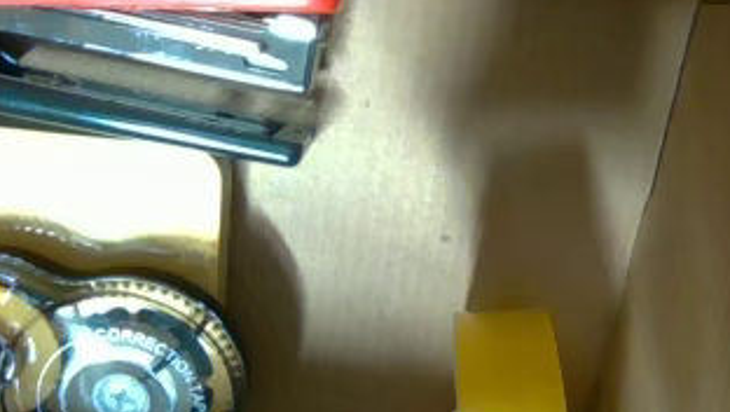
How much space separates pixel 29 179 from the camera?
159 millimetres

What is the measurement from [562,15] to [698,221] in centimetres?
5.0

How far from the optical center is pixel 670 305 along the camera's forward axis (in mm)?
143

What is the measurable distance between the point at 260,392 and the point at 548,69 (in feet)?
0.32

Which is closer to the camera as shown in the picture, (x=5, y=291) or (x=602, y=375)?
(x=5, y=291)

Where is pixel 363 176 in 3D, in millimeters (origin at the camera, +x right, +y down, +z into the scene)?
(0, -6, 164)

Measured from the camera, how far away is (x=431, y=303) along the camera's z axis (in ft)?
0.56

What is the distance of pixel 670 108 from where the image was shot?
0.513 feet

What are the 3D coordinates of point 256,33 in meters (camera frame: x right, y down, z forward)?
(-0.020, -0.032, 0.147)

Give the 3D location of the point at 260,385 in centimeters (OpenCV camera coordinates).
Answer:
(-2.4, 4.2, 17.8)

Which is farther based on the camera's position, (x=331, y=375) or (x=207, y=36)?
(x=331, y=375)

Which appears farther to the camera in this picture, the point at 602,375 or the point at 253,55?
the point at 602,375

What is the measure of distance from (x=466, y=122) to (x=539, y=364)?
0.05m

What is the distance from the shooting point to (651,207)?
0.16 m

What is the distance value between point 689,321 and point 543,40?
0.207ft

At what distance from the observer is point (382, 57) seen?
157 millimetres

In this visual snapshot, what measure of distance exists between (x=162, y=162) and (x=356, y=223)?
4.2 centimetres

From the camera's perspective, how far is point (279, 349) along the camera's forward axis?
17.5 cm

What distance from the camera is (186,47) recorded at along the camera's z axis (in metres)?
0.15

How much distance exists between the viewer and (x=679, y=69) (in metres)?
0.15

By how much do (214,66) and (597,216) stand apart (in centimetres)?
8.5
